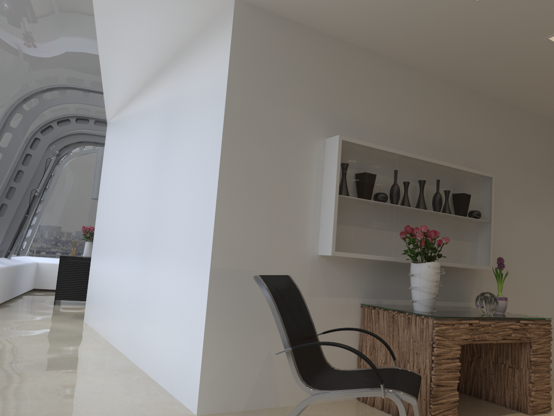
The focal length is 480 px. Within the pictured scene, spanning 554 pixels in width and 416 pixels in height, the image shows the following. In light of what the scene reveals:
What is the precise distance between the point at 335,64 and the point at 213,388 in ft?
8.64

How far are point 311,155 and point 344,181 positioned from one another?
1.07 ft

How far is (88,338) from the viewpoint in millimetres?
5500

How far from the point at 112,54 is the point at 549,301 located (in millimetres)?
5285

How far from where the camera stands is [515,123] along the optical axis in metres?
5.17

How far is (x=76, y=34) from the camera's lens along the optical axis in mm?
5070

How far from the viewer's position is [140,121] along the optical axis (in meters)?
5.42

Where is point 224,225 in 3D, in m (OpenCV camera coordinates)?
(-0.36, 0.12, 3.32)

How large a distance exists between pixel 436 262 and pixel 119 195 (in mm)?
3905

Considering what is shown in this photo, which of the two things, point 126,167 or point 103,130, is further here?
point 103,130

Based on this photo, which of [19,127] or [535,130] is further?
[19,127]

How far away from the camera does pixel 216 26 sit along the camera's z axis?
3.71m

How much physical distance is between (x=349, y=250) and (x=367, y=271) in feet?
1.36

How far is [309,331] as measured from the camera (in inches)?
119

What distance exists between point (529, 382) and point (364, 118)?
8.15 ft

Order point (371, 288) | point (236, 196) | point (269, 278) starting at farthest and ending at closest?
point (371, 288) → point (236, 196) → point (269, 278)

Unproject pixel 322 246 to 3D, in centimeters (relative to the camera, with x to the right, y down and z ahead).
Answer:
(35, 29, 368)

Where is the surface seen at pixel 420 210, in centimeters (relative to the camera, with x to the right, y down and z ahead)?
(122, 2, 409)

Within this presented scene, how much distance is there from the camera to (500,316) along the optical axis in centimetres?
374

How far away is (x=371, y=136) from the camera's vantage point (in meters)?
4.08

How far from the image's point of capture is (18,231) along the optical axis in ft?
29.3

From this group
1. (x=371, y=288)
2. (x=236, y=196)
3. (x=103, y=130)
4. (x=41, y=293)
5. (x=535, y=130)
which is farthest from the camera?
(x=41, y=293)

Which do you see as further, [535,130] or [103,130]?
[103,130]
